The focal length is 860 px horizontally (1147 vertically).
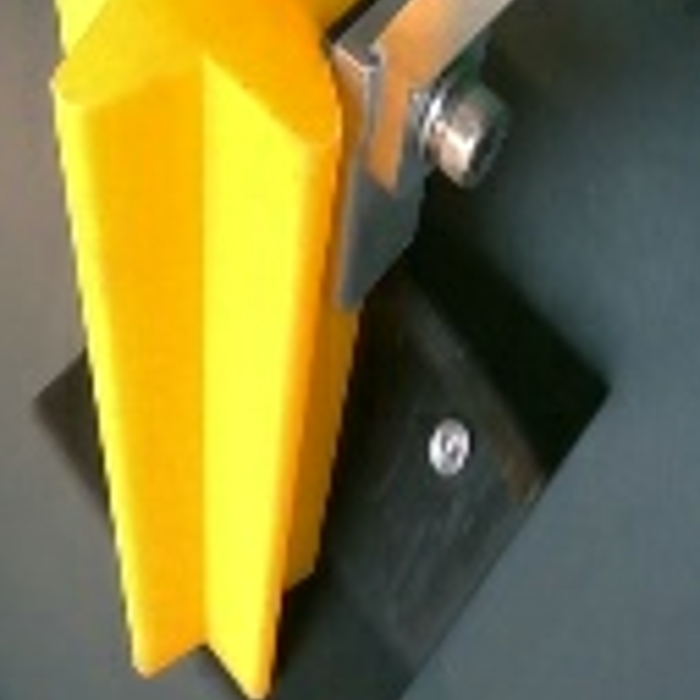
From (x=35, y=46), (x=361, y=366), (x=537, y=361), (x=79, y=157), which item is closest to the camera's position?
(x=79, y=157)

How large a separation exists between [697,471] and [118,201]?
0.154 meters

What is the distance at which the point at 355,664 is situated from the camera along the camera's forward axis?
0.783 feet

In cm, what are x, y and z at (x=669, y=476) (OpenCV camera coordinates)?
(7.5, 2.3, 21.8)

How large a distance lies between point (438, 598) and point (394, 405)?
0.133ft

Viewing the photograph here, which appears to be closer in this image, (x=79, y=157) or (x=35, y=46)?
(x=79, y=157)

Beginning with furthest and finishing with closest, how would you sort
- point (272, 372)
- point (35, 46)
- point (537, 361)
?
point (35, 46)
point (537, 361)
point (272, 372)

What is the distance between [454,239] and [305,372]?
0.321ft

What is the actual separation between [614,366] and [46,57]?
0.194m

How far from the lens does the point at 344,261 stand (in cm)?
13.2

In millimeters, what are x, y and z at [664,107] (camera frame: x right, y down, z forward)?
(72, -43, 211)

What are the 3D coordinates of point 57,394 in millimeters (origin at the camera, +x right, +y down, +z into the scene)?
(-88, 10, 251)

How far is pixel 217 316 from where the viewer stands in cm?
14.0

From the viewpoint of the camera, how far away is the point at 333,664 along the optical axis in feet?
0.779

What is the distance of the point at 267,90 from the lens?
0.369 feet

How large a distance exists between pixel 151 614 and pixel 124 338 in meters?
0.070

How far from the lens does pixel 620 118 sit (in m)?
0.215

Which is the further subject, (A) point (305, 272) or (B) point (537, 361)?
(B) point (537, 361)

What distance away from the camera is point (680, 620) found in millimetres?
220

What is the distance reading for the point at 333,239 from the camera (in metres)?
0.131

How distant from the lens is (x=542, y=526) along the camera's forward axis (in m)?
0.231

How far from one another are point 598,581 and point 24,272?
200mm
